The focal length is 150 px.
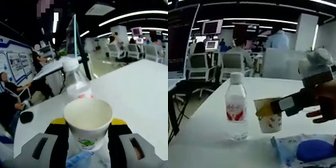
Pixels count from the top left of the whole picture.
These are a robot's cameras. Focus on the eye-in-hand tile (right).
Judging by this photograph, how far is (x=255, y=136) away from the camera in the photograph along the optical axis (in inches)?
16.33

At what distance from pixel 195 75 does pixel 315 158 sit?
2.885m

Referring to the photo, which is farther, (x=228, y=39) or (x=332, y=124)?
(x=228, y=39)

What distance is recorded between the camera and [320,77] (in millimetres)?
266

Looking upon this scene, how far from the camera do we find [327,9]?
14.715 feet

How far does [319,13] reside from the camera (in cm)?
499.4

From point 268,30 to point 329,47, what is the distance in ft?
8.523

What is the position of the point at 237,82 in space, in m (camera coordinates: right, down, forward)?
(-0.035, -0.004, 0.364)

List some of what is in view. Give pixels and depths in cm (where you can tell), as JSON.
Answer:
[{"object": "paper cup", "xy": [267, 118], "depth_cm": 32.1}, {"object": "water bottle", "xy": [235, 107]}, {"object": "blue-and-white pouch", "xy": [306, 152], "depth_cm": 31.0}]

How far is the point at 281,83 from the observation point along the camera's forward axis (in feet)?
3.366

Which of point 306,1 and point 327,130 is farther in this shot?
point 306,1

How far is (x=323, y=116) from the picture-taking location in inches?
11.16

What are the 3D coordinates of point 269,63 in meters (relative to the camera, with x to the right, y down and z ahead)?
(0.149, -0.178, 1.317)

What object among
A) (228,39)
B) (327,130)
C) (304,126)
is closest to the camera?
(327,130)

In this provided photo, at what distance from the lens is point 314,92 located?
272 mm

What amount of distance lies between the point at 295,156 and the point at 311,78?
184mm

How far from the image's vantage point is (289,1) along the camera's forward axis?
460.3 centimetres

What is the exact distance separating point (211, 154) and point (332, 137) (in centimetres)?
34.4
